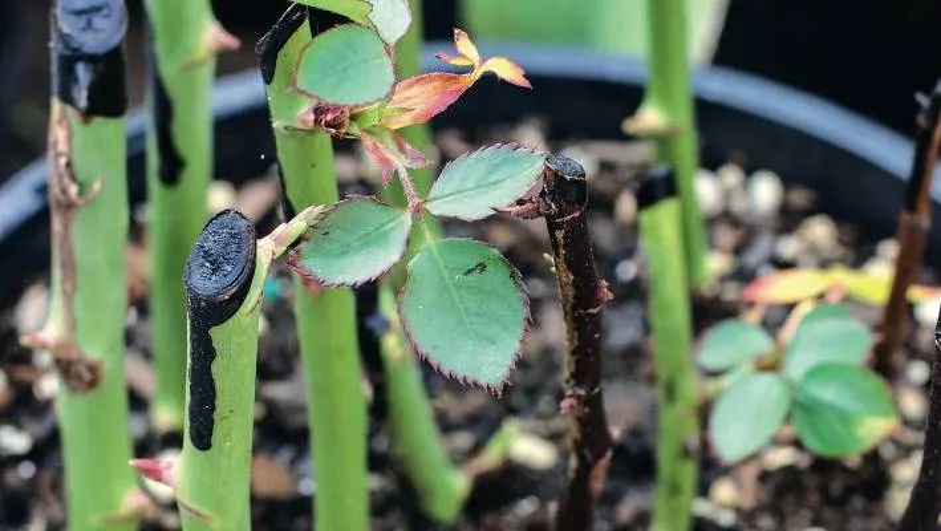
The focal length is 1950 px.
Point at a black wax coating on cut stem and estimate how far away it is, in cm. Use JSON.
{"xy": [214, 305], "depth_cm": 27.2}
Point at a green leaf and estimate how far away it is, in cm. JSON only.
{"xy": [465, 311], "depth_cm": 27.6}
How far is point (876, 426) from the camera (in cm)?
39.5
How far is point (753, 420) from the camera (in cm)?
39.9
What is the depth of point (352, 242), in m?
0.28
